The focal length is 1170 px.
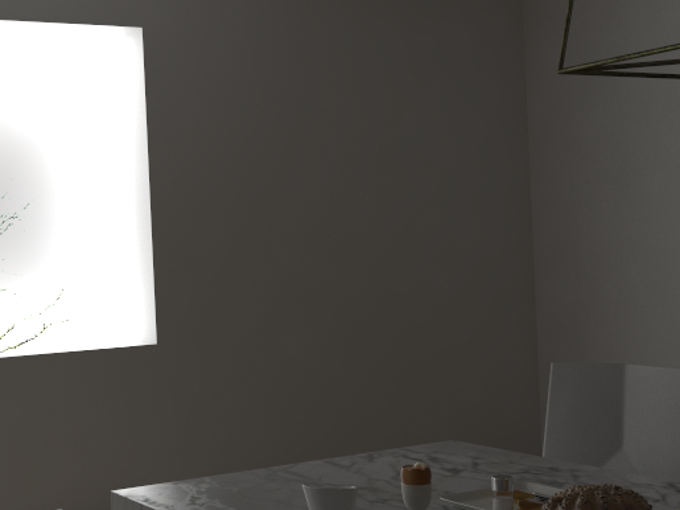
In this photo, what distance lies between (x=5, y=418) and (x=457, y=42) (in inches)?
106

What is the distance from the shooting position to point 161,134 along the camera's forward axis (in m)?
4.64

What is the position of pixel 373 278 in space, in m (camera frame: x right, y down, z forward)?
(0.14, 0.10, 5.21)

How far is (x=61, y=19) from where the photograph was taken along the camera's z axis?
440 cm

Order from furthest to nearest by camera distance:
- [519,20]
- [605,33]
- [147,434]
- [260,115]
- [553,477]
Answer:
[519,20], [605,33], [260,115], [147,434], [553,477]

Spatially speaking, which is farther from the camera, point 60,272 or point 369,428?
point 369,428

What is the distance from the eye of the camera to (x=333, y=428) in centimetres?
508

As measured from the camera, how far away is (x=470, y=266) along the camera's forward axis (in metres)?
5.52

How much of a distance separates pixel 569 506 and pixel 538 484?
19.0 inches

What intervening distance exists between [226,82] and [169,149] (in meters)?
0.39

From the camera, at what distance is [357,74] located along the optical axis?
17.0 ft

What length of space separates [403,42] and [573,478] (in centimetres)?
332

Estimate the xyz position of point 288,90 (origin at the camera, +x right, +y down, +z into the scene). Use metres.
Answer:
(-0.22, -0.70, 4.98)

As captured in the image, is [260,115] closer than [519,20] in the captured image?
Yes

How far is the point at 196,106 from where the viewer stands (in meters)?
4.73

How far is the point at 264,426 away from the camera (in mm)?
4883

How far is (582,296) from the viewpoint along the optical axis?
18.0 feet

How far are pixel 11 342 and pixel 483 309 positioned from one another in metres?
2.19

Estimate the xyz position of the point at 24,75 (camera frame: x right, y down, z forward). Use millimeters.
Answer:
(-1300, -740, 4734)

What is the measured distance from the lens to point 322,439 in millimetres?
5043

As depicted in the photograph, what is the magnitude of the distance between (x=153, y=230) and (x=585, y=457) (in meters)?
2.26

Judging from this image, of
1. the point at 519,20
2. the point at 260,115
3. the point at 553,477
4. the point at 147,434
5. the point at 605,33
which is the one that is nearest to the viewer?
the point at 553,477

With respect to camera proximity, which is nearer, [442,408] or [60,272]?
[60,272]
